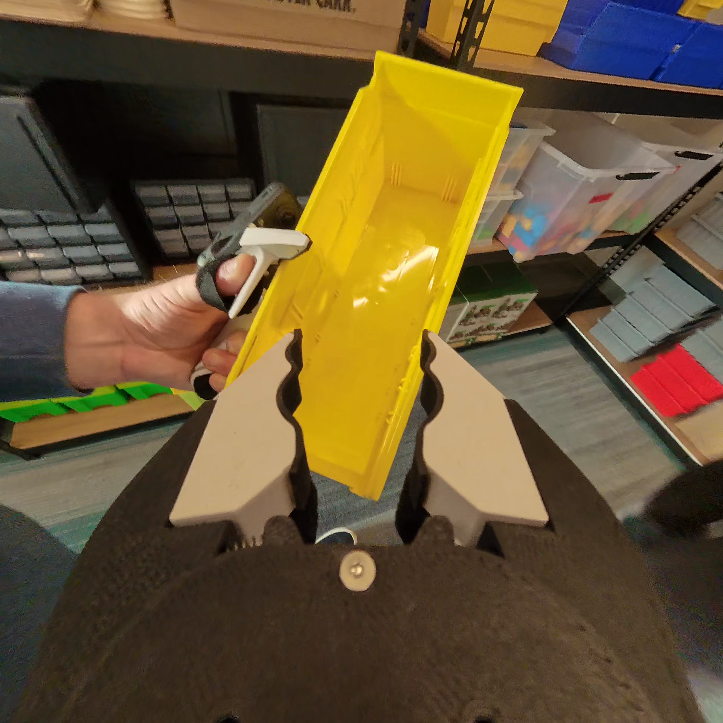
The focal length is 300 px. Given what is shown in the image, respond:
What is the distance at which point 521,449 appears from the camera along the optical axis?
0.249 ft

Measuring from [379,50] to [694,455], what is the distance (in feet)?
6.69

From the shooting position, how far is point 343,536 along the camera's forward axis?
111.0 centimetres

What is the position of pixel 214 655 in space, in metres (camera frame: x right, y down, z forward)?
(-0.020, 0.040, 0.041)

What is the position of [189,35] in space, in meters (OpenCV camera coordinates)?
(-0.234, -0.446, 0.415)

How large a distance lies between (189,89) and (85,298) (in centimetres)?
69.8

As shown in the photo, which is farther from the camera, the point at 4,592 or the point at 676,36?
the point at 676,36

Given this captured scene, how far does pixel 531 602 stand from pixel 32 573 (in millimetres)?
366

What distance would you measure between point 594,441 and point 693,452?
43.4 centimetres

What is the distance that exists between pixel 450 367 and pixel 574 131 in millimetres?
1466

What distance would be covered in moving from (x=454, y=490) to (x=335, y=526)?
1.22 metres

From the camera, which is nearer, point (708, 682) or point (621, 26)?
point (708, 682)

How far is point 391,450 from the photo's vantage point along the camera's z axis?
180 millimetres

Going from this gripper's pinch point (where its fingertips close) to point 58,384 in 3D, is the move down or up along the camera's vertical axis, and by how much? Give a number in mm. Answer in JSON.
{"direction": "down", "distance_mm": 30}

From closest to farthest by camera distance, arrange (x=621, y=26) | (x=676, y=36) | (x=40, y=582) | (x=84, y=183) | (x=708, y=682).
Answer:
1. (x=708, y=682)
2. (x=40, y=582)
3. (x=84, y=183)
4. (x=621, y=26)
5. (x=676, y=36)

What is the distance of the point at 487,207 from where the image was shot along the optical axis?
935 mm

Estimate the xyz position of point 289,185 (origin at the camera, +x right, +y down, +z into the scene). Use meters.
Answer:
(-0.156, -0.382, 0.659)

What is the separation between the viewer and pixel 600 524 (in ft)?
0.20

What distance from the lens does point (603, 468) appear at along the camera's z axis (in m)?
1.43

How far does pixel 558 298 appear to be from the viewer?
6.944 feet

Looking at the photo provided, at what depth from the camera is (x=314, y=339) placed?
262mm

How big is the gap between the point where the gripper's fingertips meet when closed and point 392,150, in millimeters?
227

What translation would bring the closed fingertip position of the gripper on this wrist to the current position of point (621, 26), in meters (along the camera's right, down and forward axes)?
(0.555, -0.702, 0.496)

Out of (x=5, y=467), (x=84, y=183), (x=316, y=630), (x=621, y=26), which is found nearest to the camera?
(x=316, y=630)

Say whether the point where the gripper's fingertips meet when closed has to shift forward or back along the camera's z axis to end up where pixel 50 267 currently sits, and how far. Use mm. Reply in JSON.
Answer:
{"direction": "forward", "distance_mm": 492}

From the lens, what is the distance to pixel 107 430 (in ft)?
3.67

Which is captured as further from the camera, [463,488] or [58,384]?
[58,384]
